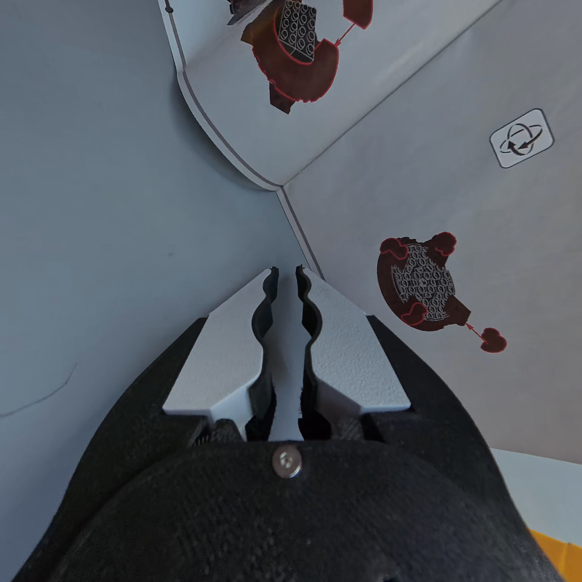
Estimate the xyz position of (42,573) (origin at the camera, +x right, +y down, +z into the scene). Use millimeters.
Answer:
(-41, 46, 40)

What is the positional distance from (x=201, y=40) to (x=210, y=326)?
18.9 cm

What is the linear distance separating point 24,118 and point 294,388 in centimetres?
19.5

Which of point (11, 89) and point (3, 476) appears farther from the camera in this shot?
point (11, 89)

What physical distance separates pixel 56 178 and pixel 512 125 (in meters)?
0.20

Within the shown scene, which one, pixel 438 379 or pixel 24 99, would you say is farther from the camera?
pixel 24 99

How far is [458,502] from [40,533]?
0.14 meters

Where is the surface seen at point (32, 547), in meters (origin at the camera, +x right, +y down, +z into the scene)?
(-0.097, 0.096, 0.092)

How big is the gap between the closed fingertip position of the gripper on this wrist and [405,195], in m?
0.08

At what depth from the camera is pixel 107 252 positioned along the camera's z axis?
0.396 ft

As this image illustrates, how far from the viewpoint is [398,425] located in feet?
0.20

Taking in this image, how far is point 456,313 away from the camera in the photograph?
0.425 ft

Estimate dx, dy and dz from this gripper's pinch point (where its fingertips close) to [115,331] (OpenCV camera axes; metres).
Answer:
(-0.082, 0.032, -0.037)

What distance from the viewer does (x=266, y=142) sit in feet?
0.45

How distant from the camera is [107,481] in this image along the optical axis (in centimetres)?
5.1

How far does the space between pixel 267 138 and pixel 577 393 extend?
191 millimetres

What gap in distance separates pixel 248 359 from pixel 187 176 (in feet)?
0.41

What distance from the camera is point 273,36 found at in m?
0.11

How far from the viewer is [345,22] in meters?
0.10

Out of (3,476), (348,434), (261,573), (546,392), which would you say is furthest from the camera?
(546,392)

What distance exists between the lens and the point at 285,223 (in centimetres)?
17.2

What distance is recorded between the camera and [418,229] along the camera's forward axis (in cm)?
12.9

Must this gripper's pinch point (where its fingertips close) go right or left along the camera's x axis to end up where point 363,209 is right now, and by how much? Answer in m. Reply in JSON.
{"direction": "right", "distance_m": 0.044}

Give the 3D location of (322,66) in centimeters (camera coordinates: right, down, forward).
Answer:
(1.4, -10.2, 11.1)

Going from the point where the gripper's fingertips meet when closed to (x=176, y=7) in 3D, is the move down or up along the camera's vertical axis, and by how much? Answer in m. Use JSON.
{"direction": "up", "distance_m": 0.174}

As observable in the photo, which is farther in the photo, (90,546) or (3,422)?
(3,422)

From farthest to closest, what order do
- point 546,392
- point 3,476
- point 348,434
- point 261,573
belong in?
point 546,392 → point 3,476 → point 348,434 → point 261,573
